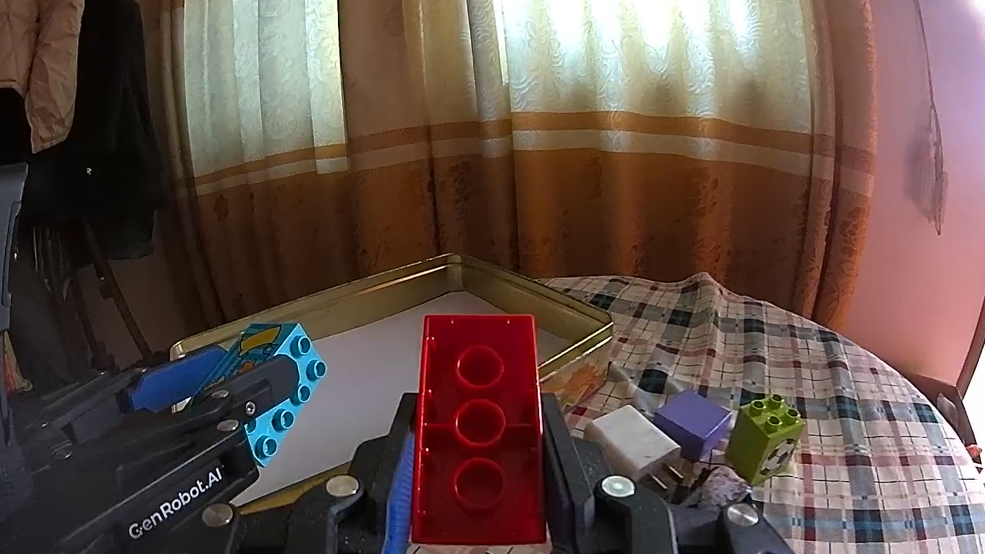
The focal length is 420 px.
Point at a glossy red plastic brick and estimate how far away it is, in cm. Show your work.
Pixel: (479, 423)
Opposite edges: (416, 429), (541, 429)
Apparent size = 541 - 416 = 125 px
True size ≈ 3.1 cm
Distance from the camera = focal length * true size / apparent size = 420 * 3.1 / 125 = 10.4 cm
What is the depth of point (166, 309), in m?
1.487
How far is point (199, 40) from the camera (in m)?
0.985
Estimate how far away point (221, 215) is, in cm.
121.1
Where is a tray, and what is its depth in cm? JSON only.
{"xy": [380, 299], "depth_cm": 38.5}
